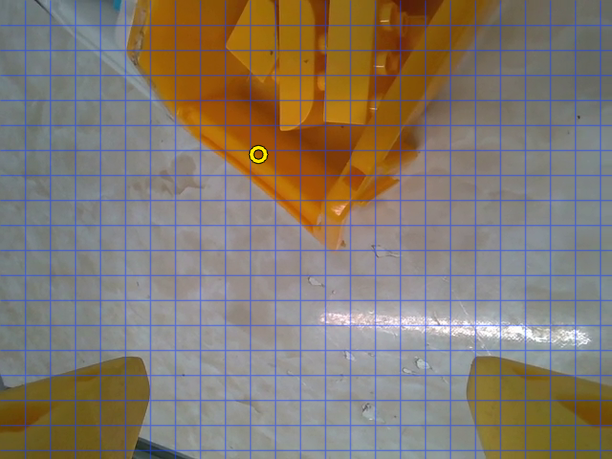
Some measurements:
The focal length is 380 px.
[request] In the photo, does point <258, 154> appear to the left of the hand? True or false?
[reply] True.
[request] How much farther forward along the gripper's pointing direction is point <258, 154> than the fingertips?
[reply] Around 0.120 m forward.
